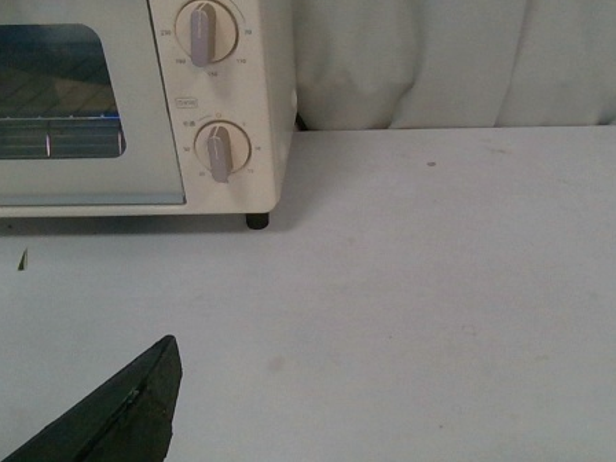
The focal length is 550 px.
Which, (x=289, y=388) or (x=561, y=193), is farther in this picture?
(x=561, y=193)

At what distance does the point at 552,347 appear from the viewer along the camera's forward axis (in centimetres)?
30.3

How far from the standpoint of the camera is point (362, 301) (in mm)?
346

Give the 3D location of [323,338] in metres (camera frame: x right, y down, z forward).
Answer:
(0.010, 0.063, 0.320)

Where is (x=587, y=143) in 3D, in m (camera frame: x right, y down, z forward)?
(0.282, -0.088, 0.530)

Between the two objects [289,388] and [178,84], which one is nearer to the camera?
[289,388]

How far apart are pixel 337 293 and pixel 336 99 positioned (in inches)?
10.63

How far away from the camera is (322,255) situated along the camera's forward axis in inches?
15.46

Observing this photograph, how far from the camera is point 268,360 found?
308 millimetres

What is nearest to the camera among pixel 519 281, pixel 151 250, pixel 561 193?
pixel 519 281

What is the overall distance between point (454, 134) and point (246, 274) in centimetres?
30.1

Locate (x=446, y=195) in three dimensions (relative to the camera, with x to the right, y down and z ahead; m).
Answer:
(0.117, -0.030, 0.457)

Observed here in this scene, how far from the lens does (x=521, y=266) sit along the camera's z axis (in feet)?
1.212

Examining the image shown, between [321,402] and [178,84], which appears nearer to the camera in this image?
[321,402]

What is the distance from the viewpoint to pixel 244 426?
10.67 inches

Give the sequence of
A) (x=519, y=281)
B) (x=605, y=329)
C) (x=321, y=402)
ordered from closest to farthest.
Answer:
1. (x=321, y=402)
2. (x=605, y=329)
3. (x=519, y=281)

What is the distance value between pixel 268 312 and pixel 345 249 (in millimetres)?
84

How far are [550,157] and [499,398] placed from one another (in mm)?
310

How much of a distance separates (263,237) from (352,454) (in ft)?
0.647

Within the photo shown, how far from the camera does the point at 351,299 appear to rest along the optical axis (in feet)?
1.146

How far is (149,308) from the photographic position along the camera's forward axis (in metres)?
0.349

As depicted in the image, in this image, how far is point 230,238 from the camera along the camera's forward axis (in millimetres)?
415

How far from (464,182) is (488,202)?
38mm
